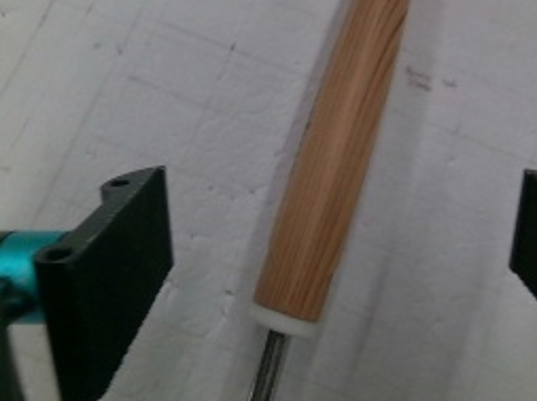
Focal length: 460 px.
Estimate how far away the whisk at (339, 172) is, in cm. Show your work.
Real size: about 1.8 cm
Edges: (295, 159), (364, 180)
Size in the image = sqrt((364 - 295)^2 + (180 - 159)^2) = 72 px
Distance from the camera = focal length * real size / size in the image = 460 * 1.8 / 72 = 11.5 cm
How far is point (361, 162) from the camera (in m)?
0.112
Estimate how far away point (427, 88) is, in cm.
13.7
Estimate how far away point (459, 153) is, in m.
0.133
